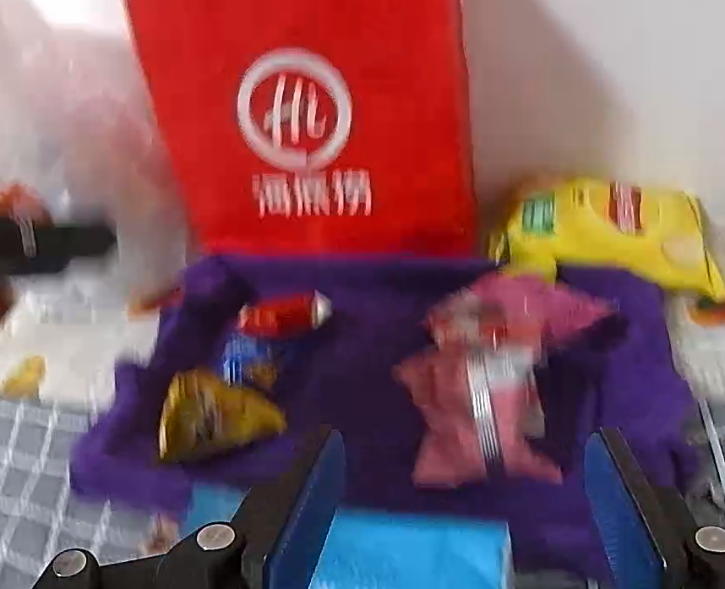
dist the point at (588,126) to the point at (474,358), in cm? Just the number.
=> 26.1
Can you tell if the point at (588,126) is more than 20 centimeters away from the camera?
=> yep
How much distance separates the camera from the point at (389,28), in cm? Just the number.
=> 28.5
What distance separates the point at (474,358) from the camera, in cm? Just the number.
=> 25.8
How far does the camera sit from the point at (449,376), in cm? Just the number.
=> 25.7
